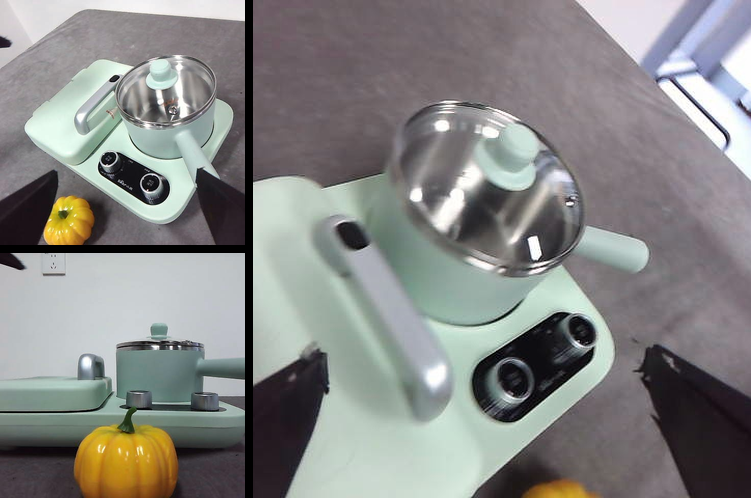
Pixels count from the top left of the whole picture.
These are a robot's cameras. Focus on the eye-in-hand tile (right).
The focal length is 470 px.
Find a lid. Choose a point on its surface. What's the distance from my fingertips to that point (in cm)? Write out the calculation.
Where the fingertips would meet: at (490, 362), depth ≈ 12.3 cm
Lid: at (483, 186), depth ≈ 33.1 cm
Forward = object depth - fingertip depth = 33.1 - 12.3 = 20.8 cm
Right of the fingertips ≈ -0.3 cm
Down from the fingertips ≈ -7.4 cm
Straight-line distance = √(forward² + right² + down²) = √(20.8² + (-0.3)² + (-7.4)²) = 22.1 cm
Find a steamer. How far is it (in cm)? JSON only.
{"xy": [448, 275], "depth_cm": 31.9}
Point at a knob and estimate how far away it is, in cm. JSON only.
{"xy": [511, 159], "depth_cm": 32.5}
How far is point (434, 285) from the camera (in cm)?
33.5
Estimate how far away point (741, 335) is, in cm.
60.2
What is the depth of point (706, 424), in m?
0.092
